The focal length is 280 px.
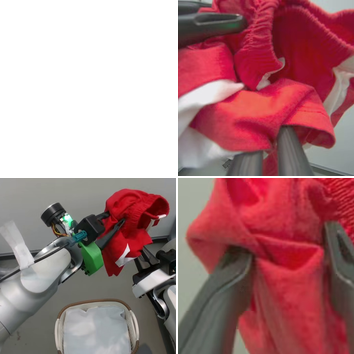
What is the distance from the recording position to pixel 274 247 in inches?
3.71

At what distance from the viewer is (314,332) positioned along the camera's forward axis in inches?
3.62

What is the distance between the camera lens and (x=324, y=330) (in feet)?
0.305

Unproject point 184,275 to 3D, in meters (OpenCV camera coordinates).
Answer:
(-0.158, 0.017, 0.563)

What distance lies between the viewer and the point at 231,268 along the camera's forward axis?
89 mm

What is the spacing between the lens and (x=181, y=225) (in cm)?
54.3

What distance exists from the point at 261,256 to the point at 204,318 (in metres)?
0.030

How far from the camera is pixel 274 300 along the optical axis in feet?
0.312

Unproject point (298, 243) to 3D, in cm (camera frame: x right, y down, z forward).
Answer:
(1.1, -0.8, 9.6)

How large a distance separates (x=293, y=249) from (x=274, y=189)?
0.075 feet

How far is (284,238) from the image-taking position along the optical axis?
96mm

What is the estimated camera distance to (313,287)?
92 millimetres

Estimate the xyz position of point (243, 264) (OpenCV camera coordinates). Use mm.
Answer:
(-7, -1, 91)

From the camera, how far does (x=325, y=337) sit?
93 millimetres
